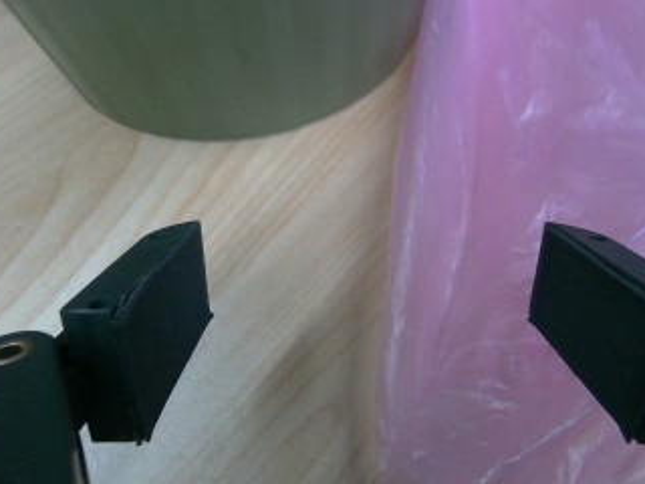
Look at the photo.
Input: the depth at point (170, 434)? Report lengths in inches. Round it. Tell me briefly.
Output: Point (170, 434) sits 5 in from the camera.
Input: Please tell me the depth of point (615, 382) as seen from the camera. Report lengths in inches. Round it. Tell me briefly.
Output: Point (615, 382) lies at roughly 3 in from the camera.
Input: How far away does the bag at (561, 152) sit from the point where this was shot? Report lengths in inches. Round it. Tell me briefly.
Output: The camera depth at the bag at (561, 152) is 6 in.
